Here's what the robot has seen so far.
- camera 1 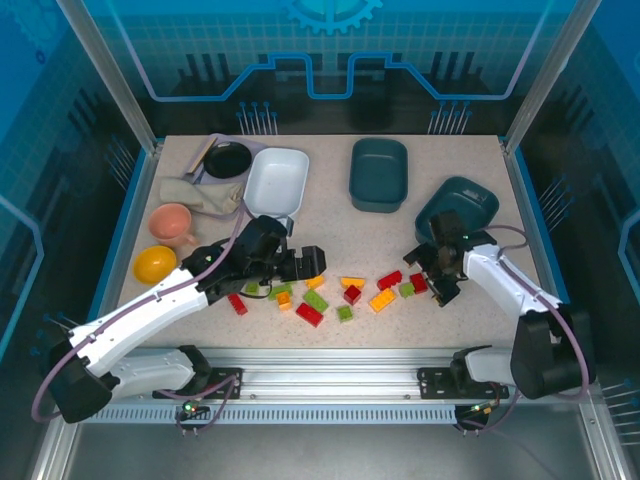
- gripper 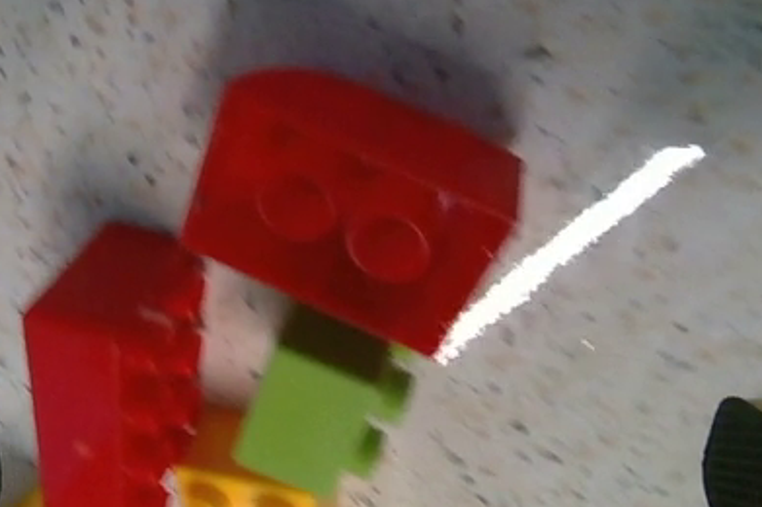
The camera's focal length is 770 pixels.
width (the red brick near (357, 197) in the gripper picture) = 4.7 cm
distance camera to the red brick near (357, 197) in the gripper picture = 11.8 cm
